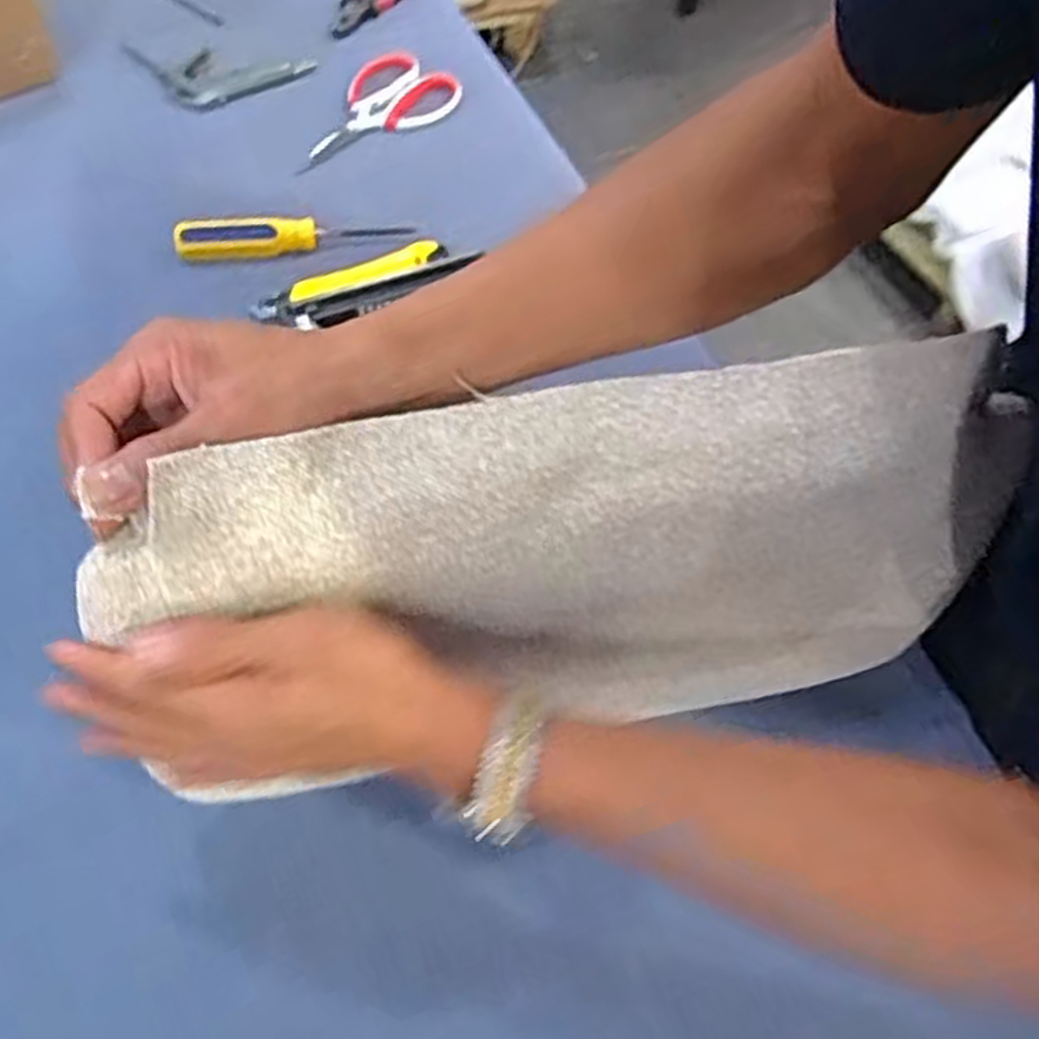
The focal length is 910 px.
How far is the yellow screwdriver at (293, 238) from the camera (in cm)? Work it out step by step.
Edge pixels: (172, 243), (416, 229)
Physical size across the line of sight ≈ 20.1 cm
Size in the image = √((416 − 172)² + (243 − 229)²) = 244 px
Distance from the camera = focal length × physical size ÷ size in the image = 910 × 20.1 ÷ 244 = 75.0 cm
